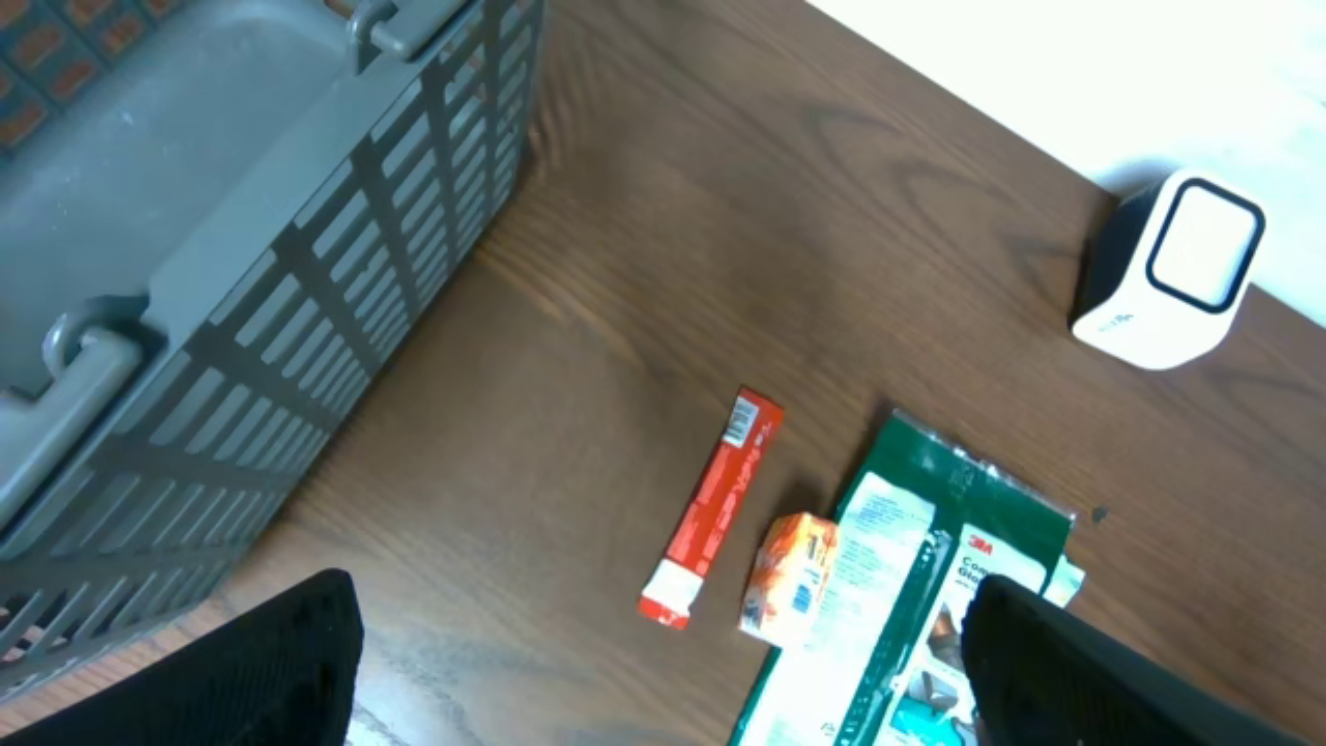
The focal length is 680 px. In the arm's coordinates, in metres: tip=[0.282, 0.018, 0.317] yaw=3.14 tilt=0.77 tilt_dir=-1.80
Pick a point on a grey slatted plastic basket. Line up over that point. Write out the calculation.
Grey slatted plastic basket: at (204, 392)
Spot straight below the gripper: (546, 580)
Gap right in the image ≈ -0.118 m
Gap up in the image ≈ 0.057 m
Image right, in the arm's axes = (cos(yaw), sin(yaw)) = (cos(3.14), sin(3.14)) = (-1.000, 0.002)
Image up, in the arm's axes = (-sin(yaw), cos(yaw)) = (-0.002, -1.000)
Move = gap right * image right + gap up * image up = -0.118 * (-1.000, 0.002) + 0.057 * (-0.002, -1.000) = (0.118, -0.057) m
New position = tip + move = (0.282, 0.018) + (0.118, -0.057) = (0.400, -0.039) m
Length of the move = sqrt(0.118^2 + (-0.057)^2) = 0.131 m
Already lined up (within 0.02 m)? 0.131 >= 0.02, so no
